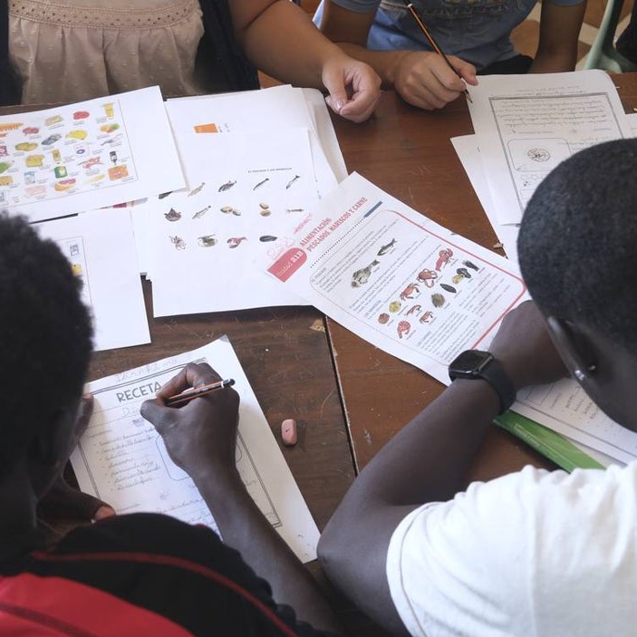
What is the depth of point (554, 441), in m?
0.88
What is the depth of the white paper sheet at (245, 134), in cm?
121.3
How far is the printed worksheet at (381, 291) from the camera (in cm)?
102.7
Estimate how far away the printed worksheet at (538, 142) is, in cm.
122.2
